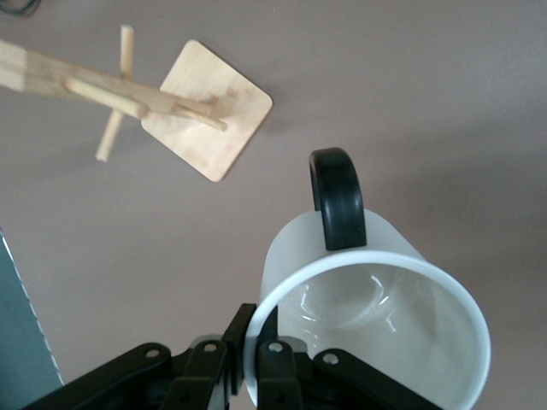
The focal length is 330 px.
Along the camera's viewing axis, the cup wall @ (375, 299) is 20 centimeters out.
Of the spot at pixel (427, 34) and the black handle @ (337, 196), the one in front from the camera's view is the black handle @ (337, 196).
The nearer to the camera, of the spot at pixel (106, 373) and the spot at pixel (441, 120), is the spot at pixel (106, 373).
